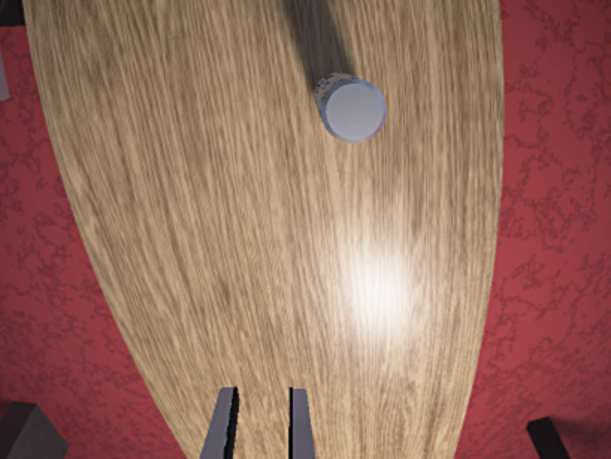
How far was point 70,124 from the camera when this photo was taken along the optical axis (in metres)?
0.420

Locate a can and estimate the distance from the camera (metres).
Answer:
(350, 108), 0.297 metres

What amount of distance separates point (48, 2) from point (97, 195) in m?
0.260

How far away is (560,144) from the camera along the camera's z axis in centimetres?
133.3

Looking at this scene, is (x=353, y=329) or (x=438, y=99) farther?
(x=353, y=329)

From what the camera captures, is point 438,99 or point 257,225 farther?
point 257,225

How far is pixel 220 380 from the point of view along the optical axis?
59.6cm

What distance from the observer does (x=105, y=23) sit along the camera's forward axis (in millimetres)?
372

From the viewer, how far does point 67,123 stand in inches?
16.49

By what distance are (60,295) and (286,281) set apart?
5.133 ft

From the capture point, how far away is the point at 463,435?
2070 mm

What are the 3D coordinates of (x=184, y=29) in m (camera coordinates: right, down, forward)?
(-0.131, -0.221, 0.383)

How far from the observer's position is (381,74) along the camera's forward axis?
16.13 inches

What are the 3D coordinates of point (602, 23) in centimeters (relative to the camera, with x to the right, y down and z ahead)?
(117.9, -83.7, 111.4)

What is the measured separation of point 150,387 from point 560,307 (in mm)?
1884

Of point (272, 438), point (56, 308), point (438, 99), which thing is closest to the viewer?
point (438, 99)

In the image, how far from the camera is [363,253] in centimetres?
50.2

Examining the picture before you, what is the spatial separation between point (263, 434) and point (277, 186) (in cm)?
47.2
